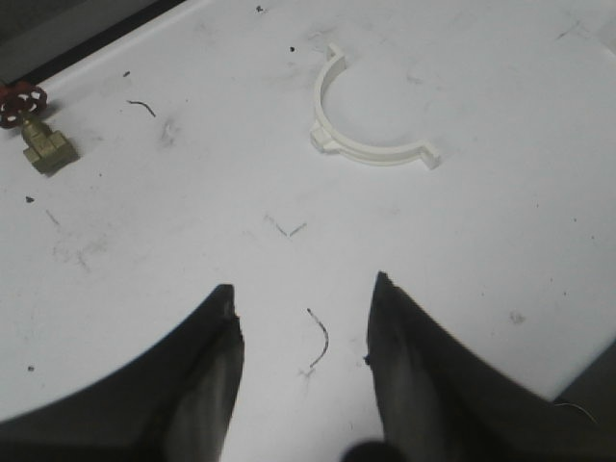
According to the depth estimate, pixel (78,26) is 17.9 in from the camera.
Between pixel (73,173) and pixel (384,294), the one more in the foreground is pixel (384,294).
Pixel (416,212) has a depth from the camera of 14.7 in.
